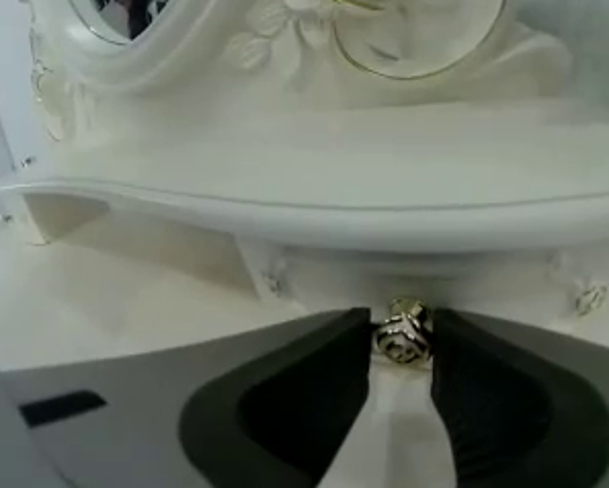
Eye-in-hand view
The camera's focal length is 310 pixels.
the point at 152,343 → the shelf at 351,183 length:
7.3 inches
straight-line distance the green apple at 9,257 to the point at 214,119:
Not found
